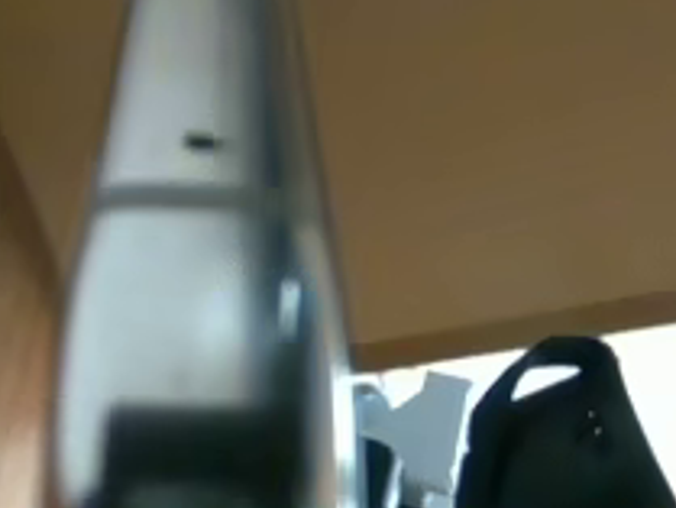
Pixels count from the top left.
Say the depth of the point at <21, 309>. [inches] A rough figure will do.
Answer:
33
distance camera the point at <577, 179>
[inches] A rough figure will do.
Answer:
38
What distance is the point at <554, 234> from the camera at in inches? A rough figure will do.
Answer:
39
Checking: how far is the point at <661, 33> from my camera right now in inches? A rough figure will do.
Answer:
35
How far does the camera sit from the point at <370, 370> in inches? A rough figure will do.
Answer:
42
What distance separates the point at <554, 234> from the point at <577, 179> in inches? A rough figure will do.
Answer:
2
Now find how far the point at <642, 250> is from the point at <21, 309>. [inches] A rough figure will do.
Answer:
22
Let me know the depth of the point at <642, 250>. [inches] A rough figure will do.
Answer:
40
